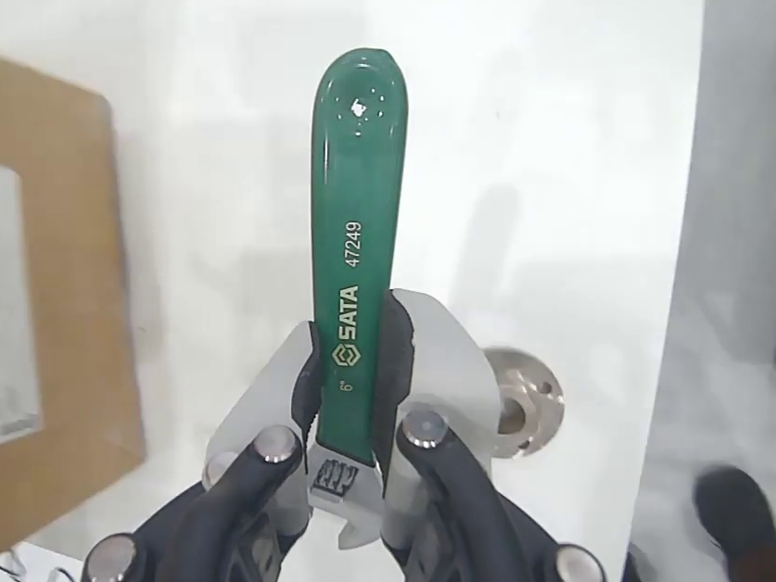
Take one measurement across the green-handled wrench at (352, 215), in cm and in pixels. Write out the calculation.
Actual span ≈ 12.9 cm
Edges: (332, 510), (364, 49)
Span in pixels = √((364 − 332)² + (510 − 49)²) = 462 px
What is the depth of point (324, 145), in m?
0.103
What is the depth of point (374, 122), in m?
0.100
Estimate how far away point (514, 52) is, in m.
0.200
